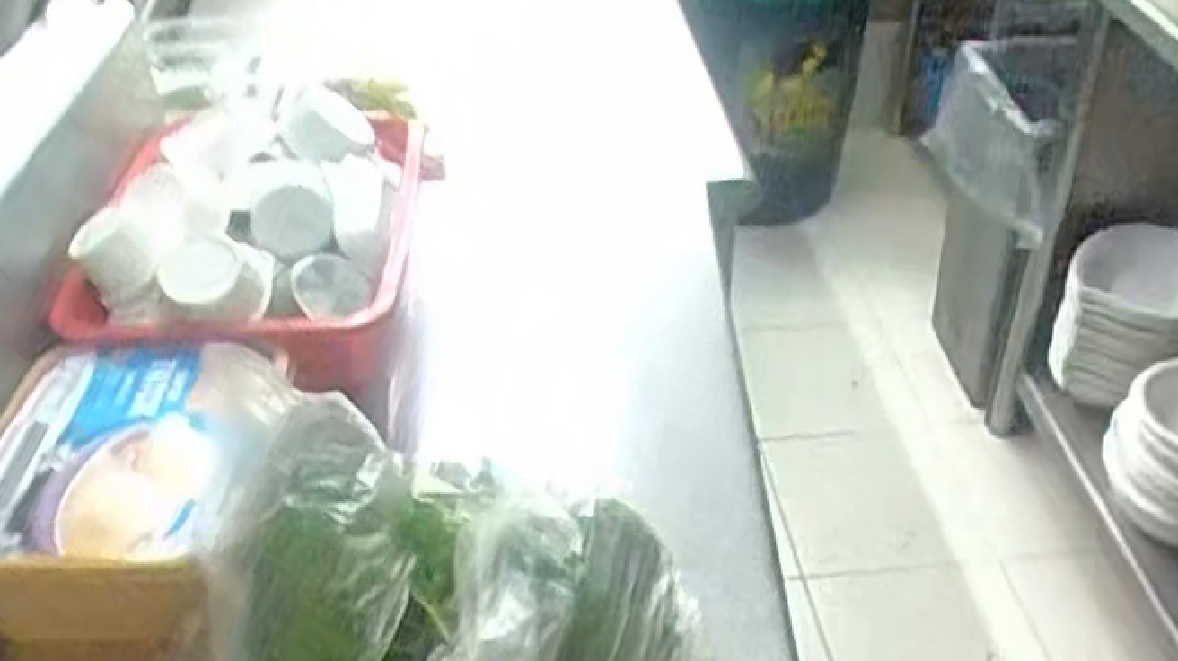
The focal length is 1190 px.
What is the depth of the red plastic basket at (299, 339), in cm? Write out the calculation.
Edges: (65, 274), (406, 274)
Physical size ≈ 25.5 cm
Apparent size = 406 − 65 = 341 px
Depth = focal length × physical size ÷ apparent size = 1190 × 25.5 ÷ 341 = 89.0 cm
